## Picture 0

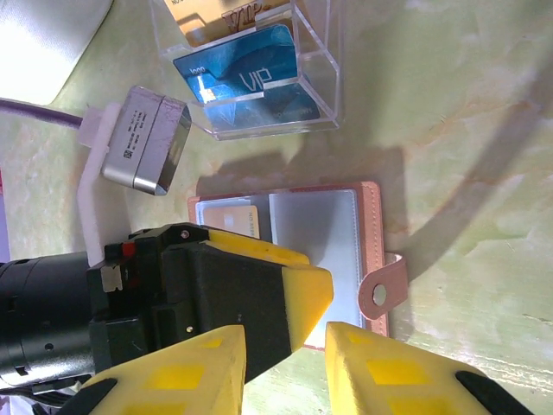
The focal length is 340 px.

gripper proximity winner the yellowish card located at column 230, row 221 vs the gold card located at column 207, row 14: The yellowish card
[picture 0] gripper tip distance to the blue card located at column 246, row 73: 15.6 cm
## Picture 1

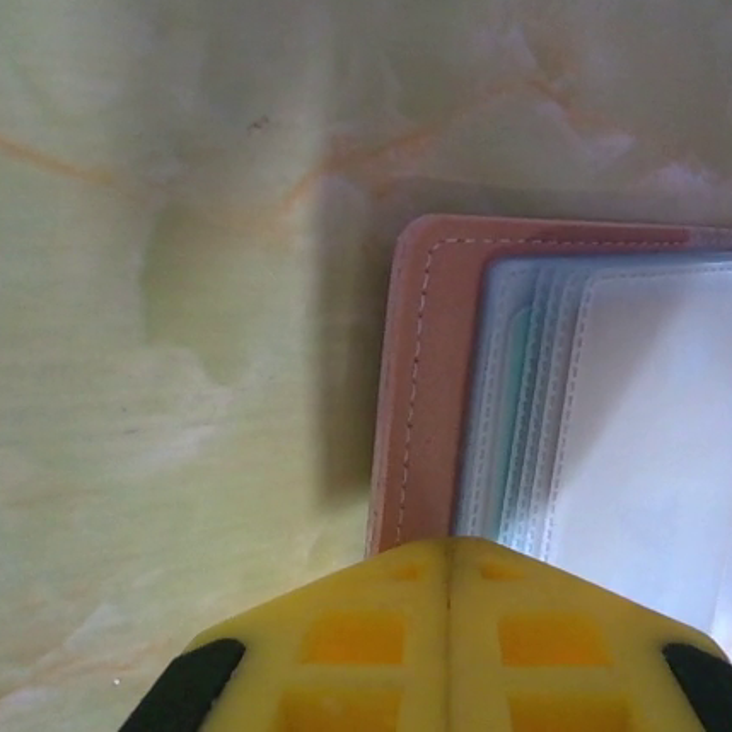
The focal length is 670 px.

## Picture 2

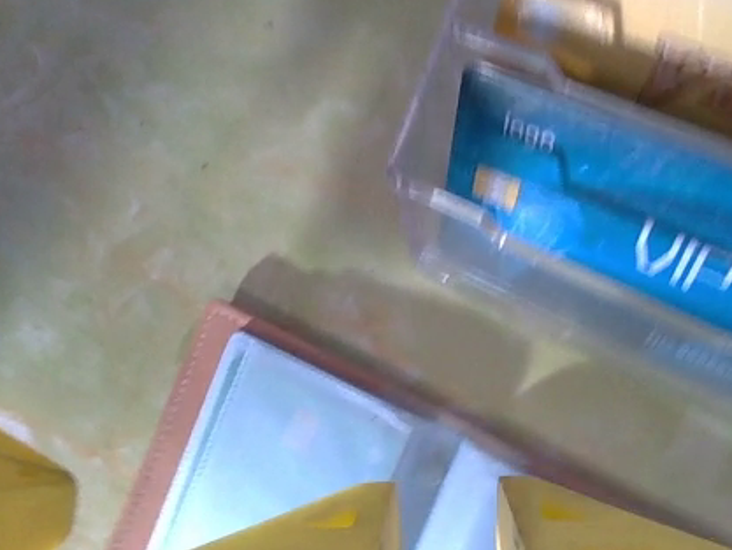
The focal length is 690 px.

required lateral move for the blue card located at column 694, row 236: Right
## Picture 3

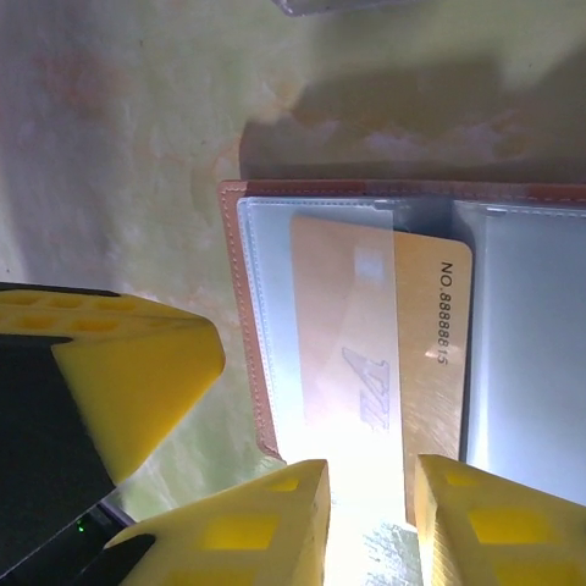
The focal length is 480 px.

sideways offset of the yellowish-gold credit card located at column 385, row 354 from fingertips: Right: 0.4 cm
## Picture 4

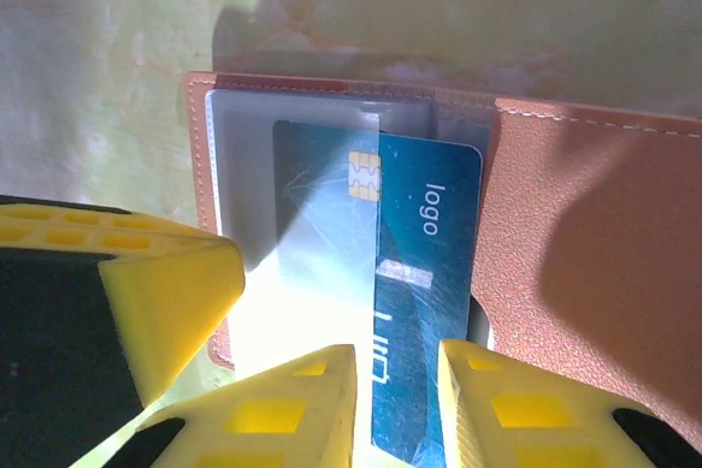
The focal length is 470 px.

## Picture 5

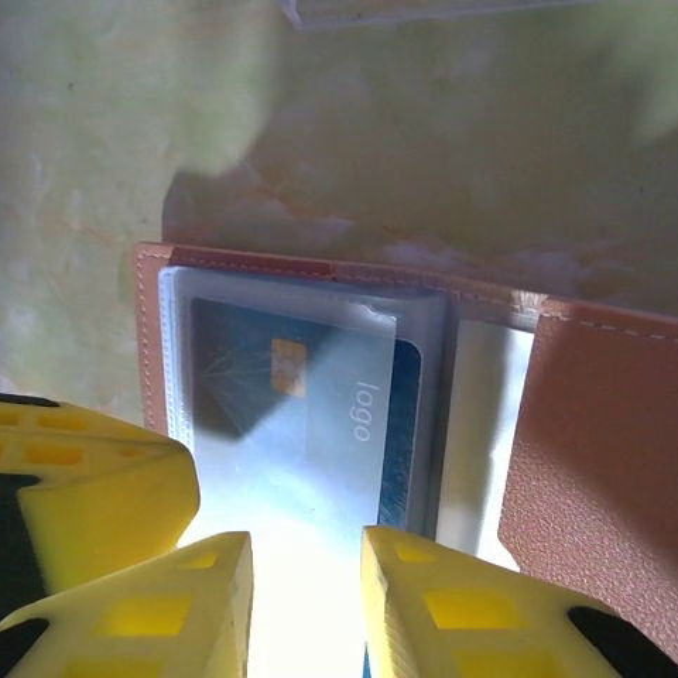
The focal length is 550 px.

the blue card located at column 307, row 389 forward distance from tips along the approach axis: 2.4 cm
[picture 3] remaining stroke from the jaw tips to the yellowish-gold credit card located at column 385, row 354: 3.5 cm
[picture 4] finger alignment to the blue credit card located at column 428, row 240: Right: 0.7 cm, then up: 1.7 cm
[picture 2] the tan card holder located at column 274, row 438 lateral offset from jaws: Left: 4.5 cm
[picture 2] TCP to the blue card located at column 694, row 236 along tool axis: 5.6 cm
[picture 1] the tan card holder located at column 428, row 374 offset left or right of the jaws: Left: 0.3 cm
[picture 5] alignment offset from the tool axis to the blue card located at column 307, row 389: Right: 0.0 cm, then up: 1.8 cm
